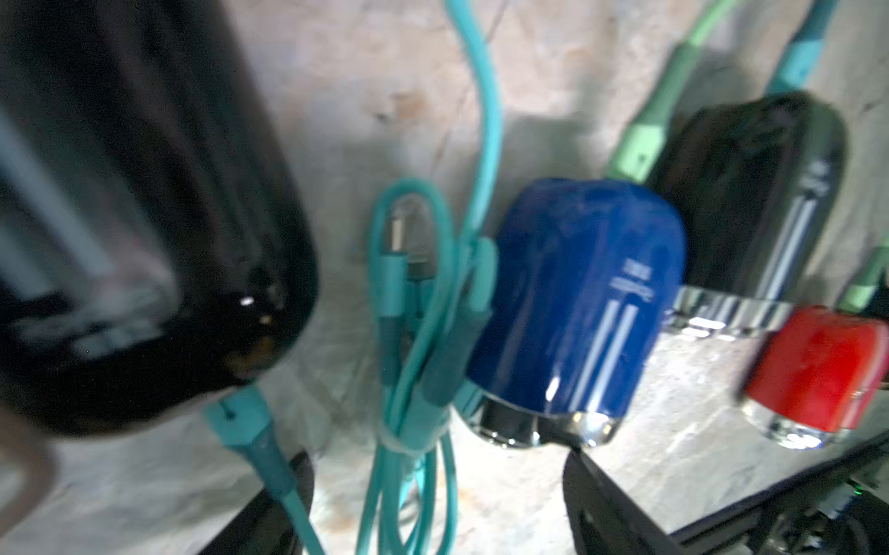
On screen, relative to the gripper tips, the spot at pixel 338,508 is lower.
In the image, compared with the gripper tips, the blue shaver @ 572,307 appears higher.
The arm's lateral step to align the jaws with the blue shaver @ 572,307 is 1.2in to the right.
